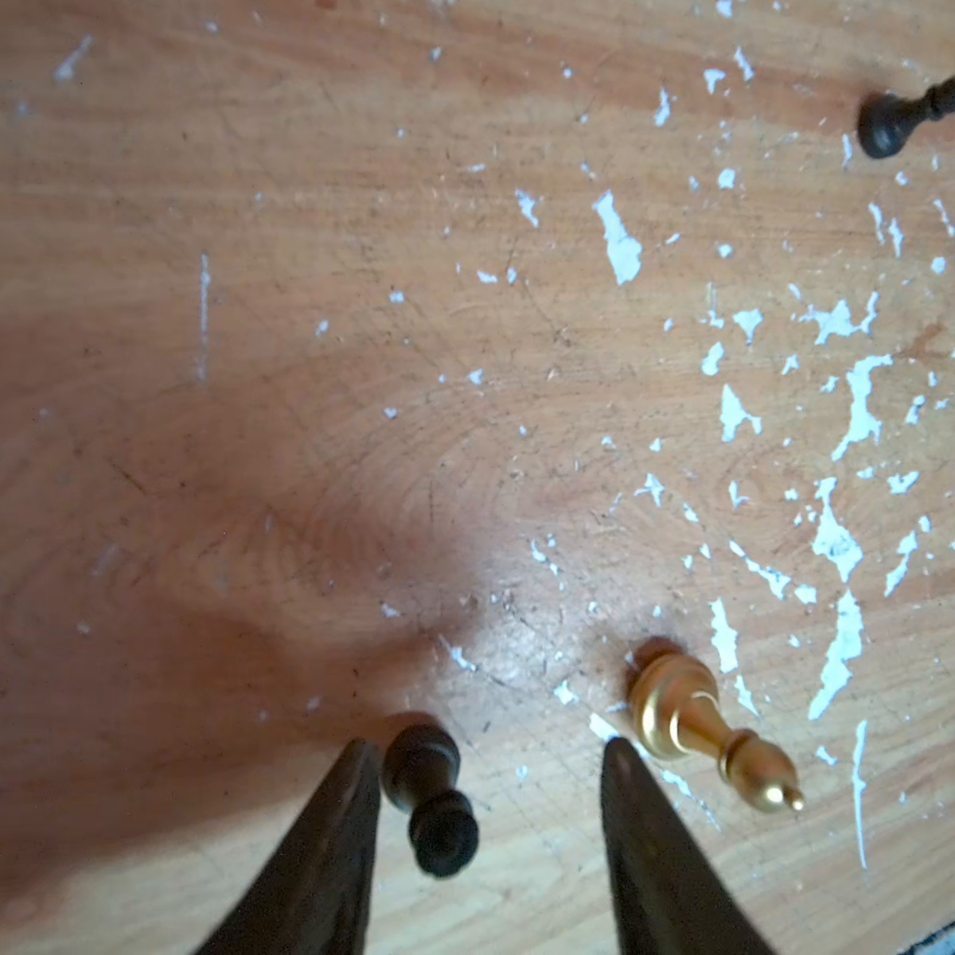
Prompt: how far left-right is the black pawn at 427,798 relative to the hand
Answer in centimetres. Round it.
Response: 1 cm left.

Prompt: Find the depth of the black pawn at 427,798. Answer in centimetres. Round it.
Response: 10 cm.

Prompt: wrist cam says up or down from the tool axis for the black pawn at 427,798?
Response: Down.

